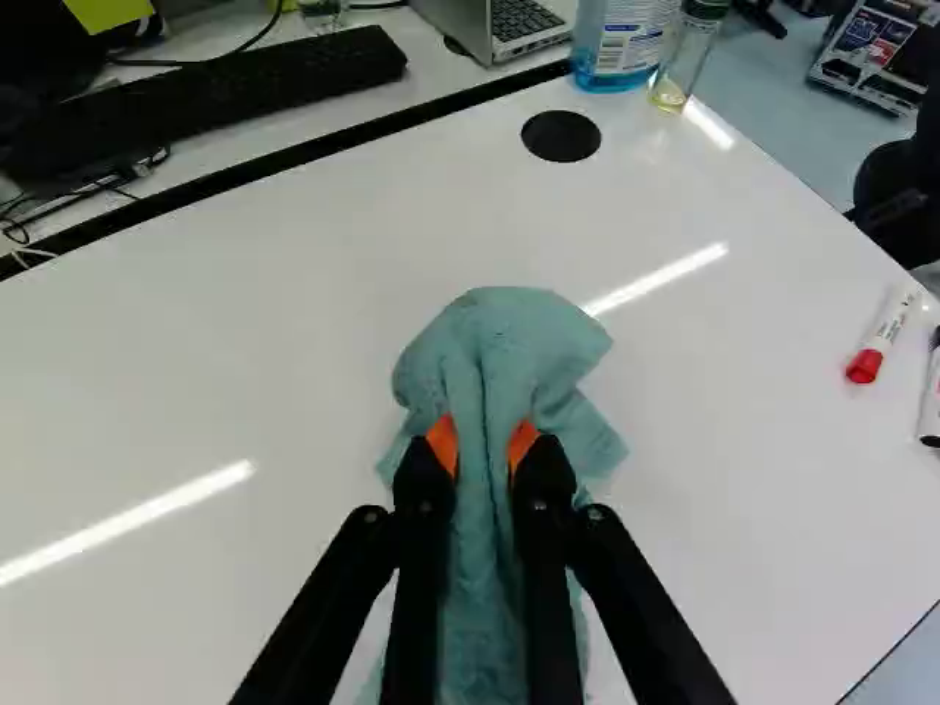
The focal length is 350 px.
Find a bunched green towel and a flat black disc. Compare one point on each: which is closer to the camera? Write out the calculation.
Bunched green towel: at (508, 354), depth ~ 14.7 cm
Flat black disc: at (563, 135), depth ~ 39.8 cm
Depths: 14.7 < 39.8
Closer: bunched green towel
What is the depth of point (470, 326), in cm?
15.4
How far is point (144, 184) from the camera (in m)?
0.363
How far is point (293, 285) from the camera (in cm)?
31.6
